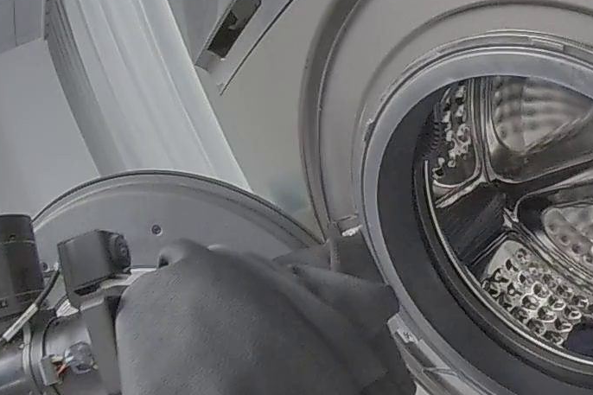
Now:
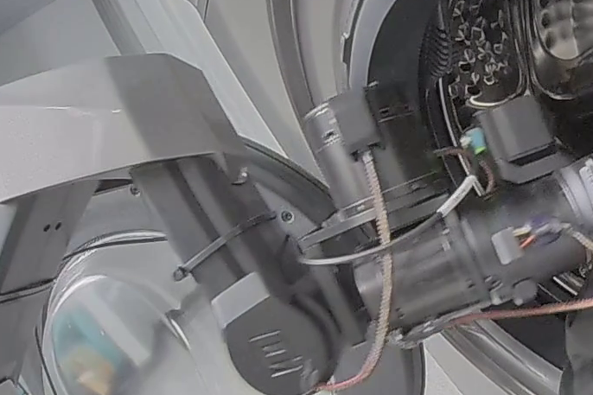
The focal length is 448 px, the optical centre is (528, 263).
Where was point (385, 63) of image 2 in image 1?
[394, 144]
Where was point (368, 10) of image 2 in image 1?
[391, 105]
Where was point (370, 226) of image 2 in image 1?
moved
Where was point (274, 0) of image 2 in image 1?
[303, 86]
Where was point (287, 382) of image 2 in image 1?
moved
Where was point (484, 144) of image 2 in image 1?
moved
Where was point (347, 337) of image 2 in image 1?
moved
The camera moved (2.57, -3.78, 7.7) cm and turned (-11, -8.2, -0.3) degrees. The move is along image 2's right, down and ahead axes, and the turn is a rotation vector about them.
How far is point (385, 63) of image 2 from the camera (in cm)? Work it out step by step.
In image 1: (394, 144)
Lens distortion: too large to triangulate
Depth by eye ≈ 23.2 cm
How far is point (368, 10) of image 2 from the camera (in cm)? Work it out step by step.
In image 1: (391, 105)
Lens distortion: too large to triangulate
Depth by eye ≈ 19.2 cm
